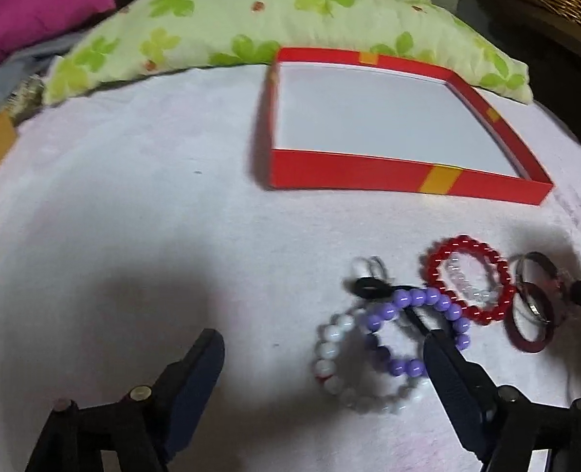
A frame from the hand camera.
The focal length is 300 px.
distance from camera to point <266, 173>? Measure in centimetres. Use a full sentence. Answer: Relative to the camera, point <266, 173> sits at a depth of 22.6 cm.
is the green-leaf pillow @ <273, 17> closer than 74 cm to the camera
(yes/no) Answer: yes
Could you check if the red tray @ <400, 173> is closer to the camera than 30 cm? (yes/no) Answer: yes
